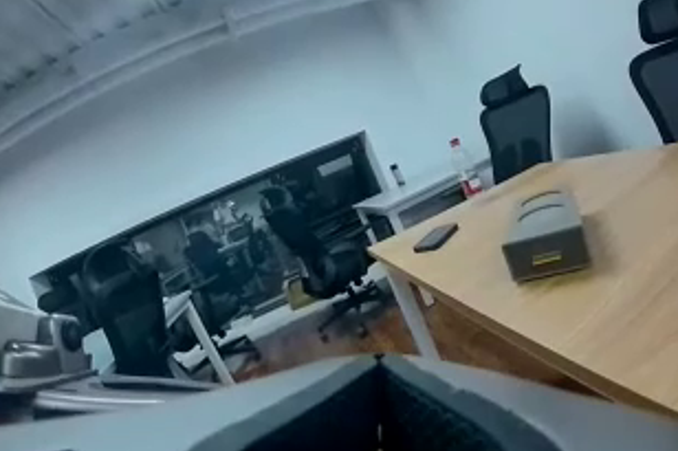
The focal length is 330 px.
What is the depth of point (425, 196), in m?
2.20
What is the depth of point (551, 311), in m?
0.37
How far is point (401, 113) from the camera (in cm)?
312.0
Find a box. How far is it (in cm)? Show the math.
Pixel: (549, 238)
Edges: (503, 245), (583, 226)
Span in pixels = √((583 − 503)² + (245 − 226)²) = 82 px
Real span ≈ 11.5 cm
Distance = focal length × real span / span in pixels = 330 × 11.5 / 82 = 46.3 cm
